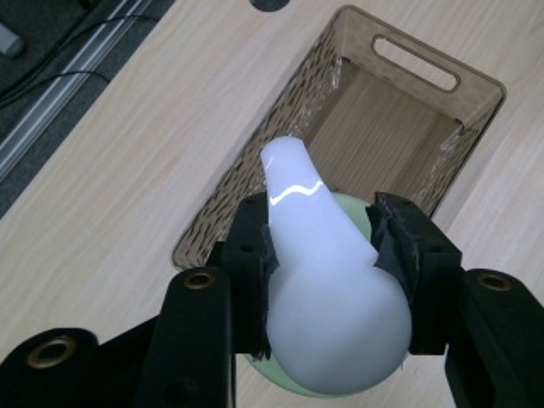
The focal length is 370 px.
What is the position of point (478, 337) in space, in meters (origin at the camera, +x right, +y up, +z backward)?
(0.036, -0.023, -0.062)

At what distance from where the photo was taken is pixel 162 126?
15.41 inches

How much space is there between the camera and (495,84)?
0.923 feet

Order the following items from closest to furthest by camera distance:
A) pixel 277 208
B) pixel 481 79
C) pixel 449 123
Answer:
pixel 277 208 < pixel 481 79 < pixel 449 123

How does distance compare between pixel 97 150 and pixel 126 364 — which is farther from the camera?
pixel 97 150

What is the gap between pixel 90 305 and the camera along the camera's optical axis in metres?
0.37

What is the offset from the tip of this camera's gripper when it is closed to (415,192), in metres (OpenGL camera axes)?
(0.123, 0.018, -0.237)

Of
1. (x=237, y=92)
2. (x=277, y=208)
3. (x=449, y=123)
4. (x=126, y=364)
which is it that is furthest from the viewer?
(x=237, y=92)

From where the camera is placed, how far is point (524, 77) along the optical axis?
356 millimetres

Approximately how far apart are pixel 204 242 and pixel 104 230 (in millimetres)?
115

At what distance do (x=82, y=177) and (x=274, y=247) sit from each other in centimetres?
36.0

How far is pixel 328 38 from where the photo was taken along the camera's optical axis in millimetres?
320

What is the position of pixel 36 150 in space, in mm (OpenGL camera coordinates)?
(-681, 155, -1103)

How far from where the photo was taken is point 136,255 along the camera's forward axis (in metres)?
0.37

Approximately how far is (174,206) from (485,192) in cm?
30.4

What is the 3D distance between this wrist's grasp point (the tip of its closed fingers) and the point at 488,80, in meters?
0.25

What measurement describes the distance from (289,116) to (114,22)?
3.446 ft

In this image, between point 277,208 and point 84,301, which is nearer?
point 277,208

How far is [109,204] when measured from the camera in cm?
38.3

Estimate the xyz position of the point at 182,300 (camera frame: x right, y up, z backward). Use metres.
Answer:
(-0.016, -0.017, -0.068)

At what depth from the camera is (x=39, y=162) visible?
1.09 metres

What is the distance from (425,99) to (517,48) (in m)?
0.12

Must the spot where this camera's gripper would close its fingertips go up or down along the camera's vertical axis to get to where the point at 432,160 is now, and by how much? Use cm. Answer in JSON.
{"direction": "up", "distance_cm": 5.0}

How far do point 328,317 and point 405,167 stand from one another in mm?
308

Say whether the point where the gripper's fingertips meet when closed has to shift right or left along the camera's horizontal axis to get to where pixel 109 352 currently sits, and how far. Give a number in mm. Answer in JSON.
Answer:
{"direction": "left", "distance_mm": 44}

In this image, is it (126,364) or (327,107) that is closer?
(126,364)

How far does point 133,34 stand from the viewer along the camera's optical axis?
1.14m
